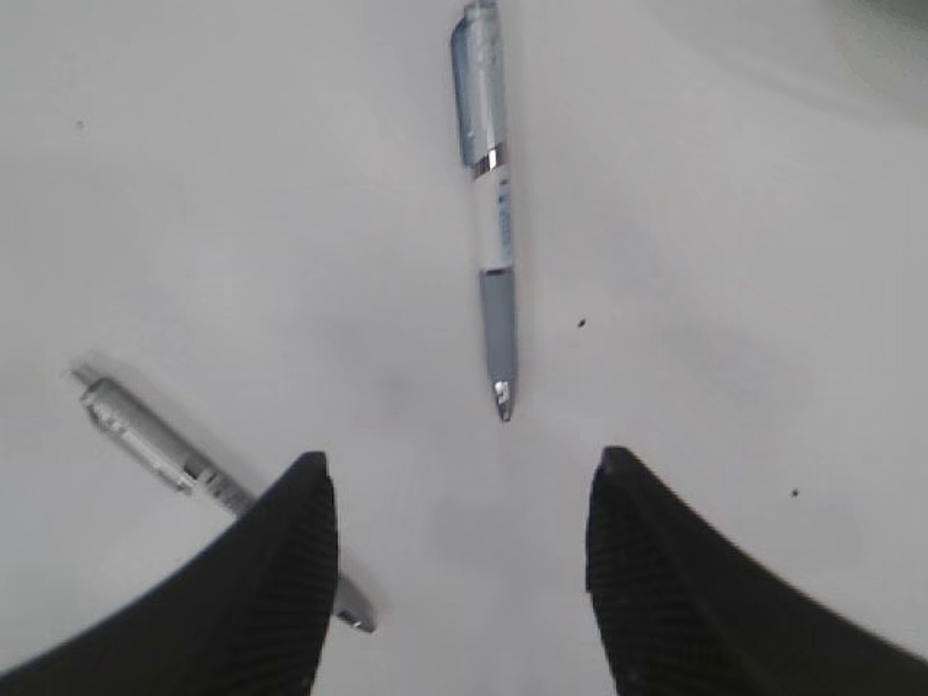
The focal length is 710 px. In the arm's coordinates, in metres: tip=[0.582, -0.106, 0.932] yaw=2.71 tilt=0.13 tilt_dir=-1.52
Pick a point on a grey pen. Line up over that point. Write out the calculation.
Grey pen: at (474, 39)
Where the gripper would land: (476, 280)
Gap right in the picture ≈ -0.002 m
Gap up in the picture ≈ 0.077 m
Picture right, in the arm's axes = (cos(yaw), sin(yaw)) = (cos(2.71), sin(2.71)) = (-0.908, 0.418)
Picture up, in the arm's axes = (-sin(yaw), cos(yaw)) = (-0.418, -0.908)
Move = gap right * picture right + gap up * picture up = -0.002 * (-0.908, 0.418) + 0.077 * (-0.418, -0.908) = (-0.030, -0.071) m
Goal = tip + move = (0.582, -0.106) + (-0.030, -0.071) = (0.552, -0.177) m
Length of the move = sqrt((-0.030)^2 + (-0.071)^2) = 0.077 m
Lined up before moving (within 0.02 m)? 0.077 >= 0.02, so no
